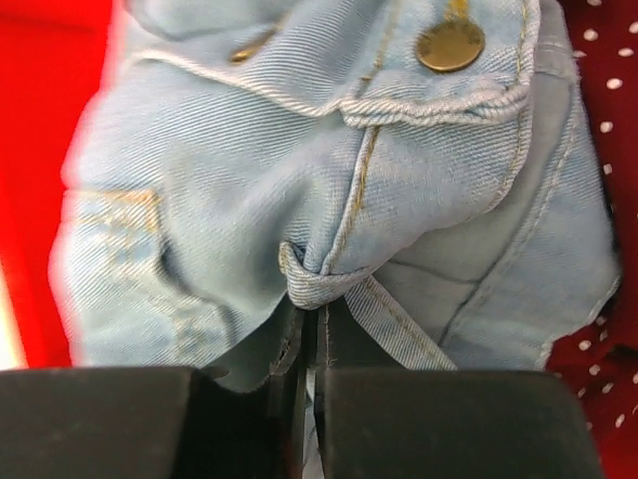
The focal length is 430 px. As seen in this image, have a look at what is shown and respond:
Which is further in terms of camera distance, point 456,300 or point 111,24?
point 111,24

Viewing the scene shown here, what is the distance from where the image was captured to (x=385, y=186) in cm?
9.4

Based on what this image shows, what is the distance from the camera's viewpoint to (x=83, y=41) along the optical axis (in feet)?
0.61

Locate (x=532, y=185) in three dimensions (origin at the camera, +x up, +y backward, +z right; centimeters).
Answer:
(1.4, -11.1, 5.6)

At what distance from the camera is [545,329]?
128 mm

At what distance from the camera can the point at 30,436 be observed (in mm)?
32

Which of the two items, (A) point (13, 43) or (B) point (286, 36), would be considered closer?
(B) point (286, 36)

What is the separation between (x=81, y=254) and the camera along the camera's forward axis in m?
0.12

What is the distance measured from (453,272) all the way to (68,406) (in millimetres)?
104

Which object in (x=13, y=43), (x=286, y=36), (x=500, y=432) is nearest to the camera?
(x=500, y=432)

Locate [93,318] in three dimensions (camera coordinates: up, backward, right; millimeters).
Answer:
(-22, -123, -64)

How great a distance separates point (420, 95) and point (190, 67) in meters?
0.06

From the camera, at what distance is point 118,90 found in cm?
11.9

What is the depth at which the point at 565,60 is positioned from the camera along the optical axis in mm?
105

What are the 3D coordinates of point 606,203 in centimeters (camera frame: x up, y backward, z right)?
(1.1, -12.2, 8.5)

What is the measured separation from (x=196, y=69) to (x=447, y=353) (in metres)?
0.10

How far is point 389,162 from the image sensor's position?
3.70 inches

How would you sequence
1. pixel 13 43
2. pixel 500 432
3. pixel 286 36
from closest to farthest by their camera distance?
pixel 500 432 < pixel 286 36 < pixel 13 43

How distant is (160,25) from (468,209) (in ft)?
0.33

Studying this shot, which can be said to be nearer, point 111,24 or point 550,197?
point 550,197

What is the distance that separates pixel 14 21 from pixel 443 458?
0.676 ft

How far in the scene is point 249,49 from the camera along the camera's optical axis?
4.13 inches

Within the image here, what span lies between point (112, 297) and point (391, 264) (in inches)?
3.05
